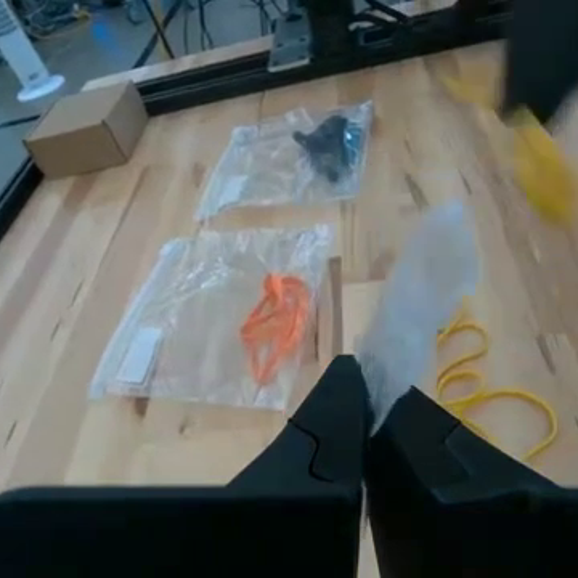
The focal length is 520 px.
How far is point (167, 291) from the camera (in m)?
0.415
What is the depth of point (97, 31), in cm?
355.4
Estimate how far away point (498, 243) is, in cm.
36.9
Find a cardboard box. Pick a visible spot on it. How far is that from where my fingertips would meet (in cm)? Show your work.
Where the fingertips would meet: at (360, 384), depth ~ 11.0 cm
Cardboard box: at (81, 142), depth ~ 57.1 cm
Forward = object depth - fingertip depth = 57.1 - 11.0 = 46.1 cm
Right of the fingertips ~ -26.5 cm
Down from the fingertips ~ -18.6 cm
Total distance = sqrt(forward**2 + right**2 + down**2) = sqrt(46.1**2 + (-26.5)**2 + (-18.6)**2) = 56.3 cm
